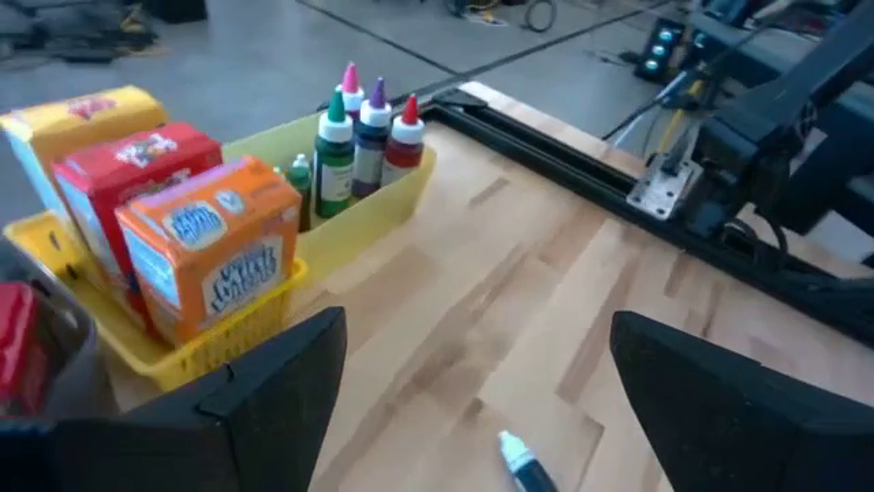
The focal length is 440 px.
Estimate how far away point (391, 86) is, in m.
2.68
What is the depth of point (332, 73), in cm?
264.9
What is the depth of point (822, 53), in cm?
41.6
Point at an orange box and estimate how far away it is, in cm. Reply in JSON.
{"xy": [210, 231], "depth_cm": 20.2}
